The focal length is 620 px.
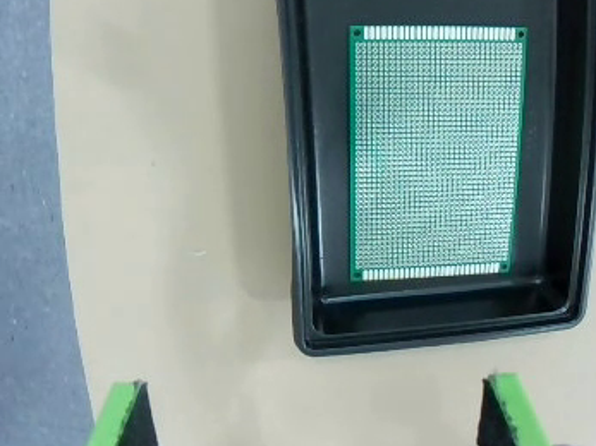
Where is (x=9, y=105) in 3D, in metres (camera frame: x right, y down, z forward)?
(-0.569, -0.227, 1.112)

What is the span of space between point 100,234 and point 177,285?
4.4 cm

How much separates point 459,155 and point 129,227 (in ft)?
0.51

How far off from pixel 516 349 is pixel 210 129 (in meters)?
0.20

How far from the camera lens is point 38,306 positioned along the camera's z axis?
4.205ft

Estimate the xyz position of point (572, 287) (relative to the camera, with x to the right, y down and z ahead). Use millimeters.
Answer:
(129, 31, 270)

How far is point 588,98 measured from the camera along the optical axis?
237 millimetres

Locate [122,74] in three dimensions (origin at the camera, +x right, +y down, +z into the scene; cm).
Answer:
(-7.6, -6.4, 25.5)

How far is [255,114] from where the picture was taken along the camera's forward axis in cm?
26.4

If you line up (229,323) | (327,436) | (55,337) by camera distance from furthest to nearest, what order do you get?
(55,337)
(327,436)
(229,323)

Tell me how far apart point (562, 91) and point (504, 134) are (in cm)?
3.3

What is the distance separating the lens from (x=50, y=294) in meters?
1.27

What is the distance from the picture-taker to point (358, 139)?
267 millimetres

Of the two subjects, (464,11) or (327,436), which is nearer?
(464,11)

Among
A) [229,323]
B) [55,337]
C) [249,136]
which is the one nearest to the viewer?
[249,136]

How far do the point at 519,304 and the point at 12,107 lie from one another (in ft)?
3.60

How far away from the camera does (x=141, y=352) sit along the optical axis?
12.11 inches

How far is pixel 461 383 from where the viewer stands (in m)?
0.32

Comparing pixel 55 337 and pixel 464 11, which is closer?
pixel 464 11

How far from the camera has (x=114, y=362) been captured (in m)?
0.31

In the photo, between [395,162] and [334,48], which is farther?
[395,162]

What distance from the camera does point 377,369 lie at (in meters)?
0.32

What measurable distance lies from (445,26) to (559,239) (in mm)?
113
